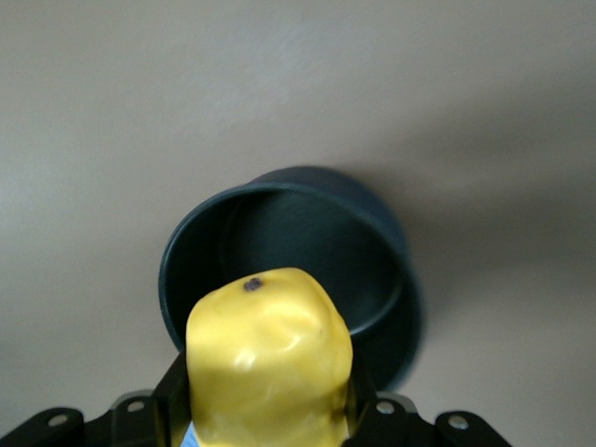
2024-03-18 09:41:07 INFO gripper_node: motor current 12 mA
Is the distance from the camera to pixel (89,312) smaller than the distance from the camera to pixel (324,131)? No.
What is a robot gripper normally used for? It is used for grasping and moving objects.
is pixel (230,66) more distant from the lens than pixel (526,72) Yes.
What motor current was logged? The logged motor current was 12 mA.
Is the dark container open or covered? It is open, with no lid on it.
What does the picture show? A gripper holds a glossy yellow object with a small dark spot above a dark round container on a plain pale surface.
How far is the pot near (287,227) from me, looking through this camera? 30.5 cm, roughly.
